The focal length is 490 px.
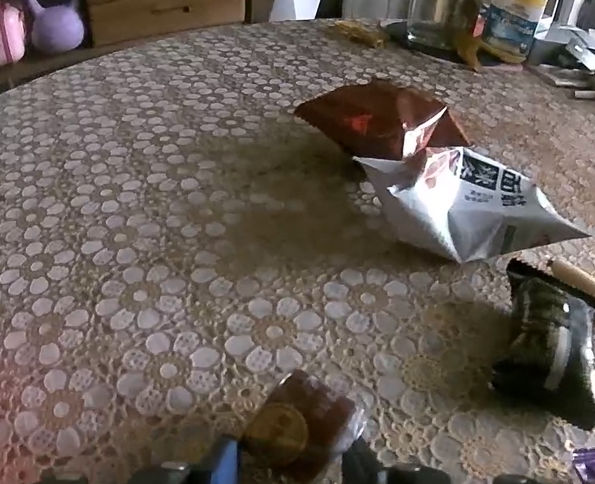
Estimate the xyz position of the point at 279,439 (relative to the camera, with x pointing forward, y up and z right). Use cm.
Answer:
(13.4, -5.7, -0.5)

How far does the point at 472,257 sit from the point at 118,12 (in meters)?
1.47

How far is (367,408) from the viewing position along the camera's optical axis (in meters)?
0.18

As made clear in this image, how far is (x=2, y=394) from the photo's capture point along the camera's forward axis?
0.579ft

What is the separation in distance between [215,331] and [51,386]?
7.7 cm

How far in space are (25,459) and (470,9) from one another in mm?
543

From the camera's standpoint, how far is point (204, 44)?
47.3cm

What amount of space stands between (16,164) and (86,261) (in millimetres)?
134

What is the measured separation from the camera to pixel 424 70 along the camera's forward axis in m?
0.46

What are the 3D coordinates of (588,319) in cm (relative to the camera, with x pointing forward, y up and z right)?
(19.9, -3.1, 13.8)

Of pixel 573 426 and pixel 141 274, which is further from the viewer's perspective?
pixel 141 274

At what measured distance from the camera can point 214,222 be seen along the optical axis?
263mm

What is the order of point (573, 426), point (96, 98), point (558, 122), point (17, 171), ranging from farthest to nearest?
point (558, 122), point (96, 98), point (17, 171), point (573, 426)

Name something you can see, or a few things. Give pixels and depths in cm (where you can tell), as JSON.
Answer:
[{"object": "brown clear-wrapped pastry", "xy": [300, 425]}, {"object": "whole round bench", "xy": [122, 252], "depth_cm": 24.2}]

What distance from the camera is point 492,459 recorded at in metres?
0.17

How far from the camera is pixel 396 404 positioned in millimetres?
187

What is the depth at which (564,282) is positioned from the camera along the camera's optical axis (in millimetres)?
242

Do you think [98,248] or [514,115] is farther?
[514,115]
